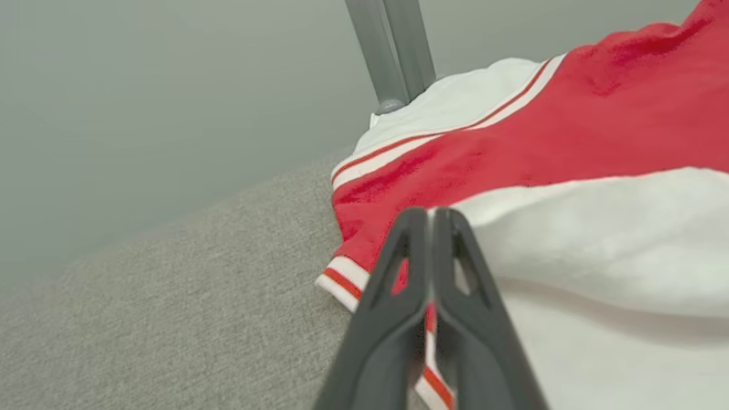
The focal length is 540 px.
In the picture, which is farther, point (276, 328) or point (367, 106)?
point (367, 106)

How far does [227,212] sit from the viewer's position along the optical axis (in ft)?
1.025

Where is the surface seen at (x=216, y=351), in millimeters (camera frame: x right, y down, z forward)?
(-56, 56, 213)

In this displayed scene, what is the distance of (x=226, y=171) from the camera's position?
0.619m

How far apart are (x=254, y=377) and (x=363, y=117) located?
466mm

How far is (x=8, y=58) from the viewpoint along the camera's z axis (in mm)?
506

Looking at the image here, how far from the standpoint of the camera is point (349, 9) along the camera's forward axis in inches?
22.27

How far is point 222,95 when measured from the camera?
576mm

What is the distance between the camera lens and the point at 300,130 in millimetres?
619

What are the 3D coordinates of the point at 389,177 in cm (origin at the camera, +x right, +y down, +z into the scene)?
(1.3, -1.3, 25.4)

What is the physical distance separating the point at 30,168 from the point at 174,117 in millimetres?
147

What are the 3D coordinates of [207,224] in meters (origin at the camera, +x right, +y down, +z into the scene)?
(-0.086, 0.011, 0.307)

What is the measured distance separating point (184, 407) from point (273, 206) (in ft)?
0.414

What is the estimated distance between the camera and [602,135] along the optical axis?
23.7 centimetres

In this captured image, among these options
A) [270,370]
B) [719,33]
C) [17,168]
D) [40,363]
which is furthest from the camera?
[17,168]

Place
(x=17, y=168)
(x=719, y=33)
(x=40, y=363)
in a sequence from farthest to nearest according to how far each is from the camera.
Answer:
(x=17, y=168) → (x=719, y=33) → (x=40, y=363)

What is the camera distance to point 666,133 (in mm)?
224

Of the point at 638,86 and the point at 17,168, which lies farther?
the point at 17,168

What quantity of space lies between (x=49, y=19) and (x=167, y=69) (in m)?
0.105

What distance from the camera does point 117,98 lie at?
55.0 centimetres

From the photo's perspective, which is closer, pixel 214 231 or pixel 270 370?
pixel 270 370

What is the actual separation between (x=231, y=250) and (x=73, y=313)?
0.079 meters
